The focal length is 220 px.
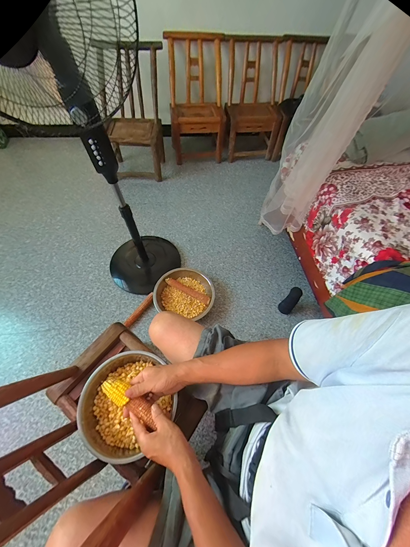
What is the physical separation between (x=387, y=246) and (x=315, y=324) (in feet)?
1.70

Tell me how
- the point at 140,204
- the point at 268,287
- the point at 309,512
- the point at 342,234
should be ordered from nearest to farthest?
the point at 309,512, the point at 342,234, the point at 268,287, the point at 140,204

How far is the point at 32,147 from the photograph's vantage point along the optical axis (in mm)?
1644

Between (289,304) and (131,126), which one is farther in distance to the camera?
(131,126)

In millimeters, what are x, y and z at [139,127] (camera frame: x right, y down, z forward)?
(-401, -892, 1336)

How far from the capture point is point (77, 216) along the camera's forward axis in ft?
4.32

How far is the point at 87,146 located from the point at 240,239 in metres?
0.88

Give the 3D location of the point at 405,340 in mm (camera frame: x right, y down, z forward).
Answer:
(203, 67, 221)

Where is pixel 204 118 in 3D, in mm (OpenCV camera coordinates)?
(-3, -986, 1396)

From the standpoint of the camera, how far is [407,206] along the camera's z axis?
769mm

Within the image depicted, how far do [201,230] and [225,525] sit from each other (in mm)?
1172

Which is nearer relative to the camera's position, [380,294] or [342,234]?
[380,294]

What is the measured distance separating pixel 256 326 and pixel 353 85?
37.07 inches

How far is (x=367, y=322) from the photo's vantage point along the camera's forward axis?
0.888 ft

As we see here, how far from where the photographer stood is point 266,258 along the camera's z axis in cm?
122.9

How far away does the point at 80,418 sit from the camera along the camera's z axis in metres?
0.49

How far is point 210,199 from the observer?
4.728ft

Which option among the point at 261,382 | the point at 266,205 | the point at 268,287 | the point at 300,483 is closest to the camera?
the point at 300,483

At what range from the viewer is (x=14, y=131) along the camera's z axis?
1638mm

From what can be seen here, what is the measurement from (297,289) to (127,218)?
765 mm

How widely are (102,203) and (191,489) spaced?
1439 millimetres

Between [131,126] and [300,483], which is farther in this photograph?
[131,126]

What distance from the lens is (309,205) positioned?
92.9 cm
